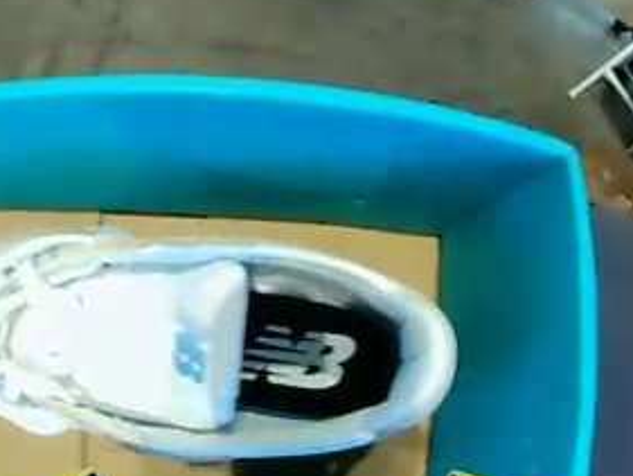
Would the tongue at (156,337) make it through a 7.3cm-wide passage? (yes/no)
Yes

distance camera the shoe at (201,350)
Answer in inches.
6.6in

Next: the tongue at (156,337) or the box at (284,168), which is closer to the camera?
The tongue

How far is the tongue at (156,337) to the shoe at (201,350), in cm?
2.0cm

